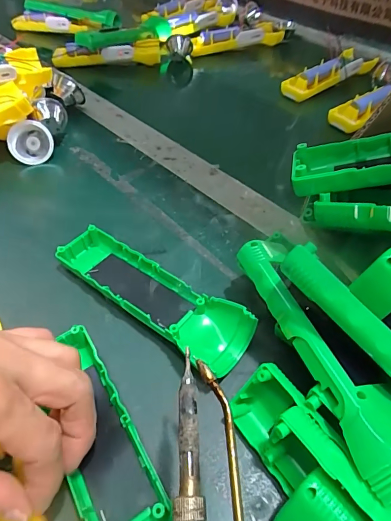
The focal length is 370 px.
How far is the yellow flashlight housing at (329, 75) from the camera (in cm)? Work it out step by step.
Endpoints: (286, 97), (377, 57)
Actual size ≈ 14.9 cm
Size in the image = √((377 - 286)² + (97 - 57)²) = 99 px
Depth = focal length × actual size / size in the image = 370 × 14.9 / 99 = 55.7 cm
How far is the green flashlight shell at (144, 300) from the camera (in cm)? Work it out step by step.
Endpoints: (59, 246), (241, 358)
Actual size ≈ 16.2 cm
Size in the image = √((241 - 59)² + (358 - 246)²) = 214 px
Depth = focal length × actual size / size in the image = 370 × 16.2 / 214 = 28.0 cm
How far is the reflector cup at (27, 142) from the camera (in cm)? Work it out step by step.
Endpoints: (6, 142), (54, 142)
Actual size ≈ 5.3 cm
Size in the image = 54 - 6 = 48 px
Depth = focal length × actual size / size in the image = 370 × 5.3 / 48 = 40.9 cm
